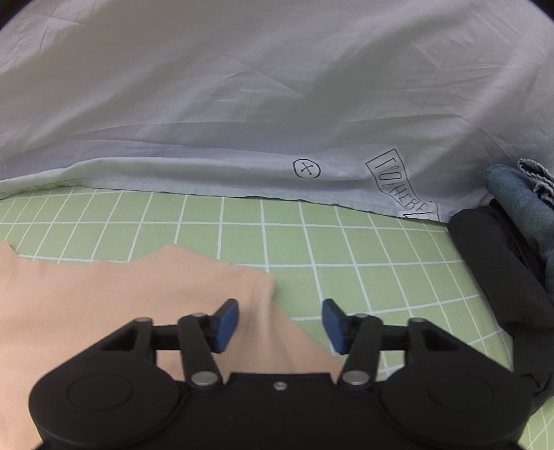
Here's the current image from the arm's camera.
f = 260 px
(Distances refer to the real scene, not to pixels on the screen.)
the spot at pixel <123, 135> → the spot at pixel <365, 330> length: 0.265 metres
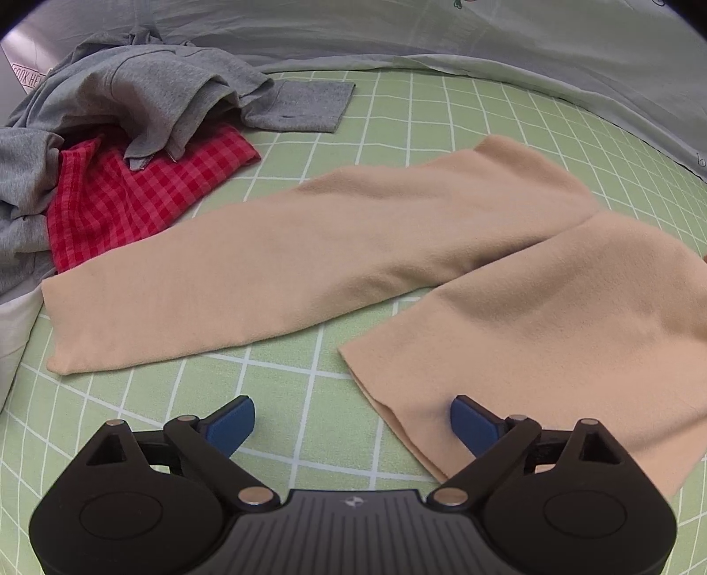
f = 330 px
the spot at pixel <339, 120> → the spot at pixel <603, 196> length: 0.240 metres
